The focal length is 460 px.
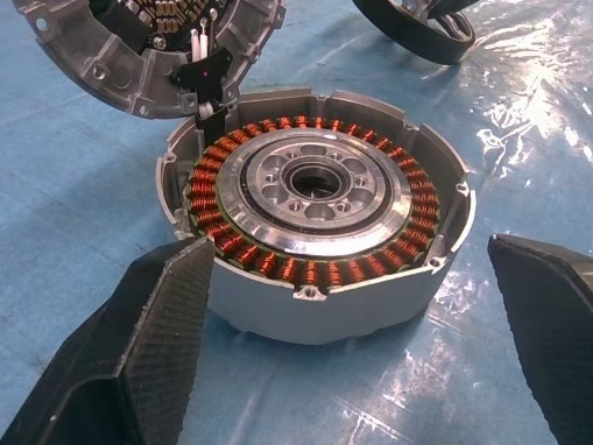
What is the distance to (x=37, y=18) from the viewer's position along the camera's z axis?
0.338 feet

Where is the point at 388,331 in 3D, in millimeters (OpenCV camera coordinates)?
(28, 33, 138)

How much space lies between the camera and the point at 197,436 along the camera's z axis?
0.370ft

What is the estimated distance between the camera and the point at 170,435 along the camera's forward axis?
0.076 metres

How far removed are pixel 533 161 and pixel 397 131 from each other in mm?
83

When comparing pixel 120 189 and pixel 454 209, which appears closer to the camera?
pixel 454 209

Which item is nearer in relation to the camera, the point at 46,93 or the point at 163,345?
the point at 163,345

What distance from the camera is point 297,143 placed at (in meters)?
0.150

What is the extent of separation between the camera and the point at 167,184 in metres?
0.133

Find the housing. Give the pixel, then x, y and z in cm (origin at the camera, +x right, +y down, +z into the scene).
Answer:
(315, 247), at (0.5, 0.7, 12.1)

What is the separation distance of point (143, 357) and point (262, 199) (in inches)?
2.81

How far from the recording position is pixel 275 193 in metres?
0.134

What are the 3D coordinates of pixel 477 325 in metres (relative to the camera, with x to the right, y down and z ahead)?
(0.056, 0.032, 0.141)

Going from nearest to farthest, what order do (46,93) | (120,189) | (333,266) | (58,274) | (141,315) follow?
(141,315)
(333,266)
(58,274)
(120,189)
(46,93)

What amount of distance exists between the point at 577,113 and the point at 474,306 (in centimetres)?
15.1

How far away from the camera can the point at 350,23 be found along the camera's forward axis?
289 millimetres

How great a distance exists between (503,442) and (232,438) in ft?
0.229

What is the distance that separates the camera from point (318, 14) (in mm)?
295
